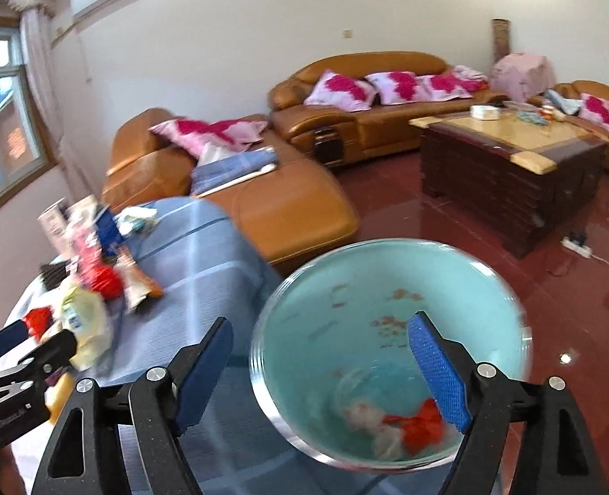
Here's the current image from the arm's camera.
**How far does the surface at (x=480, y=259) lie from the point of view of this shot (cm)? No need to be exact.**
99 centimeters

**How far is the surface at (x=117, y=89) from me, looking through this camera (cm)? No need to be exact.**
178 centimeters

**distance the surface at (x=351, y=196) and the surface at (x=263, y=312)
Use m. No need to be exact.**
1.47 meters

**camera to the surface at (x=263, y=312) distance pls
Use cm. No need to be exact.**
24 centimeters

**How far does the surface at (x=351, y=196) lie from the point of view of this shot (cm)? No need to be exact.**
162 centimeters

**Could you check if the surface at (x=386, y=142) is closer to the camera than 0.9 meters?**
nope

